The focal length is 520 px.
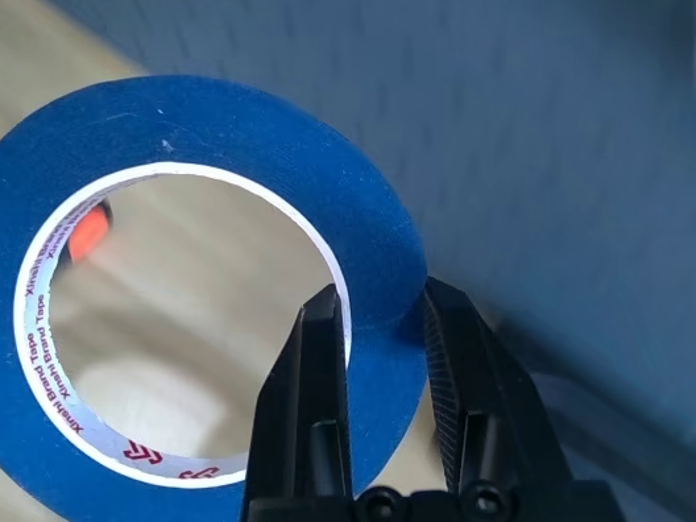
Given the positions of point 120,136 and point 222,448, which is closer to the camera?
point 120,136

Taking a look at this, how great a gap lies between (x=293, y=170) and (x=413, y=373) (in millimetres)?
58

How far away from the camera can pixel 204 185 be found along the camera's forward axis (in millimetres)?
265

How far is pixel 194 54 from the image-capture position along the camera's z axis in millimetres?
289

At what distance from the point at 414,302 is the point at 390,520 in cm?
7.0

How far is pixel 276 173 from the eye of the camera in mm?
121

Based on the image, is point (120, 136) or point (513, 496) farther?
point (120, 136)

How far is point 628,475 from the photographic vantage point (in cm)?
28.5

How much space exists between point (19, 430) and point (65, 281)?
0.382 ft

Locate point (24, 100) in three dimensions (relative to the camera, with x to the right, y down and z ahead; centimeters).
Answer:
(-15.4, -7.6, 24.7)

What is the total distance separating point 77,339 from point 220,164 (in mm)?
142

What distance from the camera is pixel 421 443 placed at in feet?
0.894

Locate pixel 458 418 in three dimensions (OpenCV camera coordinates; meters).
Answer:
(0.019, 0.027, 0.088)

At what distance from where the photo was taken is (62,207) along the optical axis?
0.119 m

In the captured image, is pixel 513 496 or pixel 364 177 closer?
pixel 513 496

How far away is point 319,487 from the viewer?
3.03 inches

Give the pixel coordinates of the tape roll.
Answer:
(187, 309)

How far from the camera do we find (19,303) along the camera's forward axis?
0.120 m
